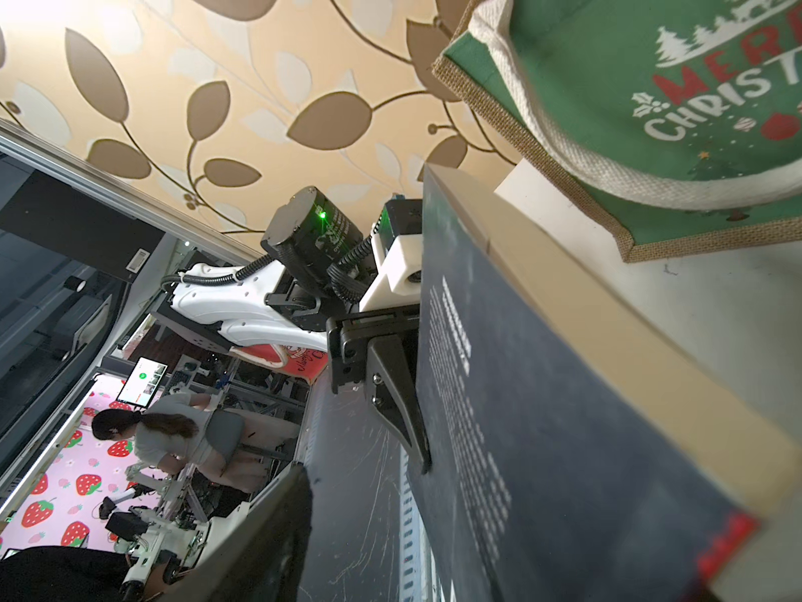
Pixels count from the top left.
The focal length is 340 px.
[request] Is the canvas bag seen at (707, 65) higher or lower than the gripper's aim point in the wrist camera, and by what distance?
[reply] 10.9 cm up.
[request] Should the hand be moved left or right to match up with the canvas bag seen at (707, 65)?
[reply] Right.
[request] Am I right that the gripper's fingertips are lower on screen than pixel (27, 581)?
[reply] No.
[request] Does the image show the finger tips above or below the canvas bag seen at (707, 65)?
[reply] Below.
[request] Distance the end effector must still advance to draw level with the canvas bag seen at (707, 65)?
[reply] 13.9 cm.
